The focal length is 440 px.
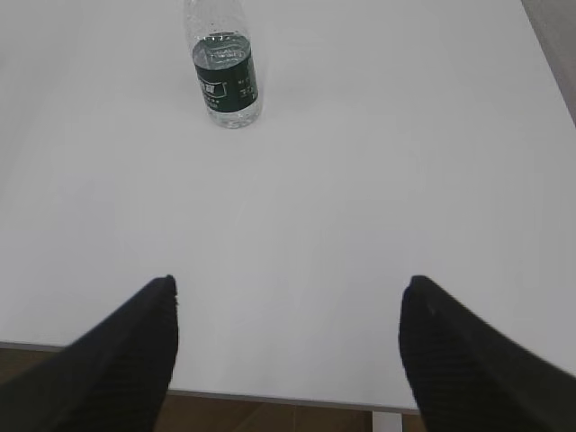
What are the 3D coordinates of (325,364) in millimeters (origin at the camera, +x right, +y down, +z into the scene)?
(26, 121, 326)

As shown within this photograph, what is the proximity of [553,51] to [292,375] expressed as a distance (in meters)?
0.705

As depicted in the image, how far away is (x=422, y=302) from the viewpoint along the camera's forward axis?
0.102m

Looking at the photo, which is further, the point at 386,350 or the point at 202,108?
the point at 202,108

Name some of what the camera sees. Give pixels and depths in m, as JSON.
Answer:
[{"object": "bottle", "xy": [225, 67], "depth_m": 0.418}]

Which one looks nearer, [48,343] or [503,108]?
[48,343]

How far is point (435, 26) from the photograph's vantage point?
1.900 feet

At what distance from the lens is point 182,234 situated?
1.318 ft

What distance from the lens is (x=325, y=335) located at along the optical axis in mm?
340

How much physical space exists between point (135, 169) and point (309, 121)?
7.47 inches

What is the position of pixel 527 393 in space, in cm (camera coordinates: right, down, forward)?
(3.7, 3.0, 6.8)

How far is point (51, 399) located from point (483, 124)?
0.482 m

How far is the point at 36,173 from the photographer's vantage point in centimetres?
45.3

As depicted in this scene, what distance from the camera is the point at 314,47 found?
56.5cm

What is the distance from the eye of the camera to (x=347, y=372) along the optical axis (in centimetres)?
32.2

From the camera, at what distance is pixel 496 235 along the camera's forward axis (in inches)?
15.25

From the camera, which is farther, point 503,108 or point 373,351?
point 503,108
